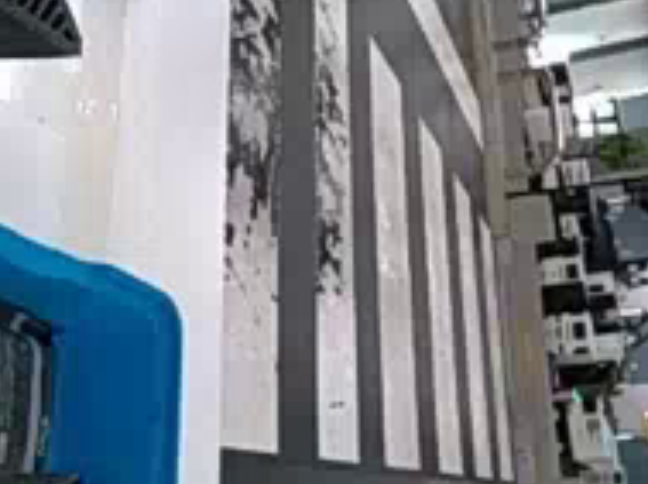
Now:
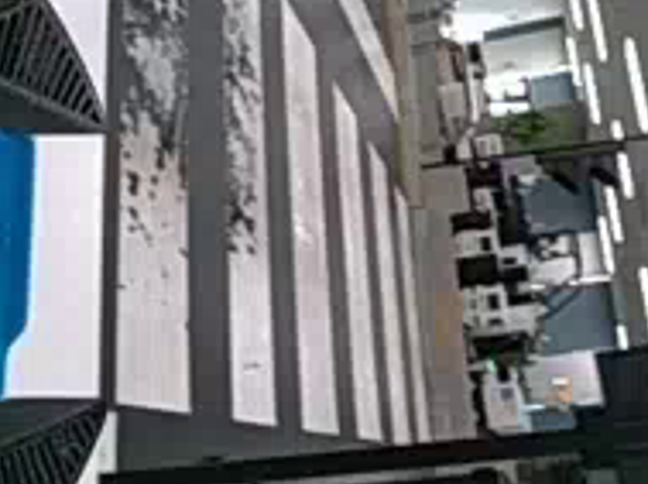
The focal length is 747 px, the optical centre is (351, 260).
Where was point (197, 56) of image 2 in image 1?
[289, 106]
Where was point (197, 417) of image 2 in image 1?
[285, 457]
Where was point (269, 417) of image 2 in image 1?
[352, 454]
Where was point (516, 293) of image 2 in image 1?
[602, 321]
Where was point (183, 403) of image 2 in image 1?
[272, 444]
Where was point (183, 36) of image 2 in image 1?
[277, 88]
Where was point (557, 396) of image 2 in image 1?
[645, 427]
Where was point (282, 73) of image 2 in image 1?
[369, 114]
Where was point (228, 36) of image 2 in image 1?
[318, 83]
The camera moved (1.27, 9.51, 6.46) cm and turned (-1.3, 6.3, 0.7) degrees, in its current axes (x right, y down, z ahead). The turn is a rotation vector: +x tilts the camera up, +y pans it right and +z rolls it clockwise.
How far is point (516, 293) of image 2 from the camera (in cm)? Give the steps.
Same point in image 1: (602, 321)
Lens distortion: small
Without the rotation = (602, 321) rotated by (1.3, -6.3, -0.7) degrees = (514, 300)
Disparity in y = 300 − 293 = 7 px, too small to triangulate
Estimated depth ≈ 1046.2 cm
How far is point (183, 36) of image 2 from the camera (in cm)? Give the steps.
Same point in image 1: (277, 88)
Lens distortion: small
Without the rotation = (277, 88) rotated by (1.3, -6.3, -0.7) degrees = (190, 68)
Disparity in y = 68 − 36 = 32 px
Pixels from centre = 68 − 260 = -192 px
Depth = (focal length × move down − pixels from centre × move ahead) / disparity = (747 × 9.51 − (-192) × 6.46) / 32 = (7103.97 − (-1240.32)) / 32 = 8344.29 / 32 = 260.8 cm
